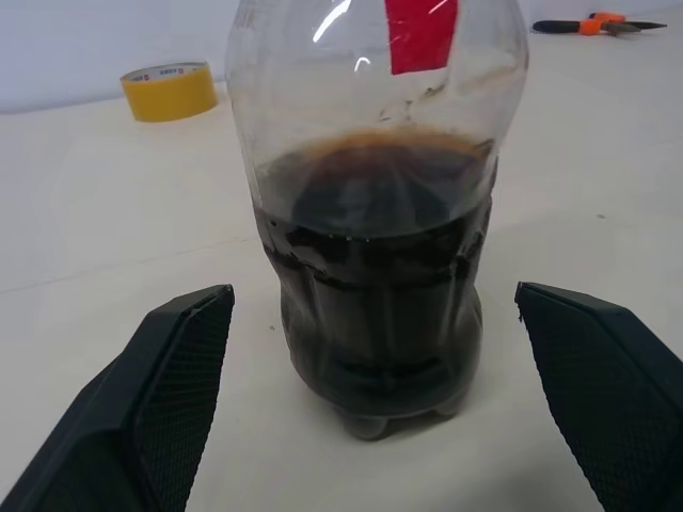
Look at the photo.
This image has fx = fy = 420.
1. Depth-wise, which is further back, point (466, 458) or the dark drink at (375, 268)?
point (466, 458)
2. In this picture, how far from the camera is point (410, 354) in mm?
110
3. Depth check: is point (425, 403) in front of point (576, 315) from the camera's point of view? (yes/no)
no
4. I need to know: is point (463, 489) nearer the camera than point (575, 400) is? (yes/no)
no
5. Checking: how far is point (337, 462) from my camera right now in mm?
123
